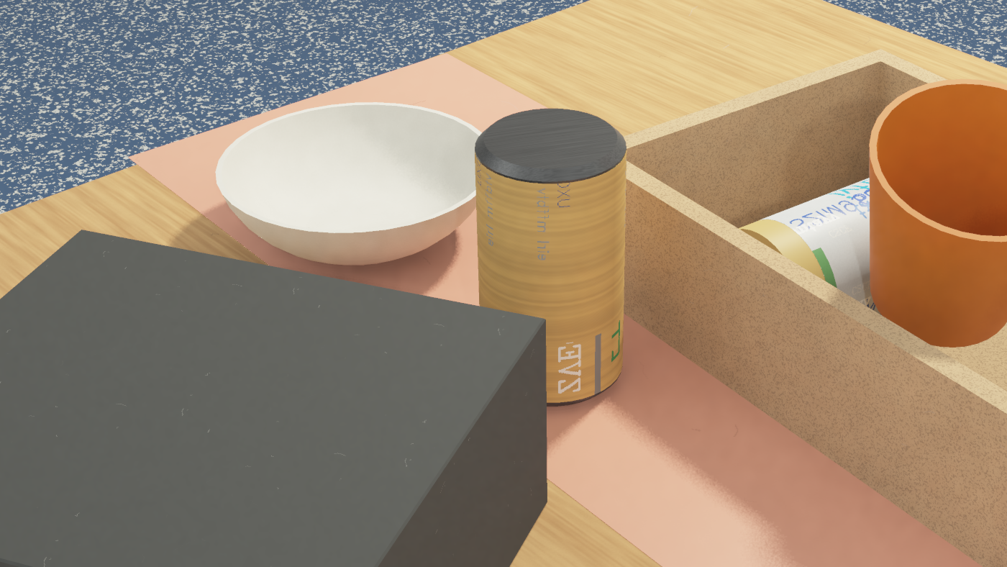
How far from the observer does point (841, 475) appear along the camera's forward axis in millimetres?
772

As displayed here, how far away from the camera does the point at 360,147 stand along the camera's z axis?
0.999 metres

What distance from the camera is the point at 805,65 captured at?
3.708 ft

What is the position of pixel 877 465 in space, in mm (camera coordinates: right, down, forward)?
(157, 76, 756)

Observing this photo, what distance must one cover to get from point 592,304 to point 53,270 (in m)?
0.231

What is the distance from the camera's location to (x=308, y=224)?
37.80 inches

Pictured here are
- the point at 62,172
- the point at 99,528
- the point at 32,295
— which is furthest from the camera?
the point at 62,172

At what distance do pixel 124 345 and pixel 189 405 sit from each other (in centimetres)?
5.2

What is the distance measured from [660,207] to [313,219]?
21.9 cm

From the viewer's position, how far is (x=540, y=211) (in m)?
0.763

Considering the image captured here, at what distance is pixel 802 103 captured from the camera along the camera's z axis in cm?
93.3

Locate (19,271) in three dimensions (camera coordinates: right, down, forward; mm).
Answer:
(-251, -6, 932)

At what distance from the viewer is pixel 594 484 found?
77.0 cm

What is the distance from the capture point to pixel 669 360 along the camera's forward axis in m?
0.850

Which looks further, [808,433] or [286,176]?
[286,176]

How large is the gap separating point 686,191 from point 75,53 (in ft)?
8.140

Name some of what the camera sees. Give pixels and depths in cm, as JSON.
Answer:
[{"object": "cup", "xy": [953, 188], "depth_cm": 81.1}]

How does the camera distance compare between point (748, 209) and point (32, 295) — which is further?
point (748, 209)
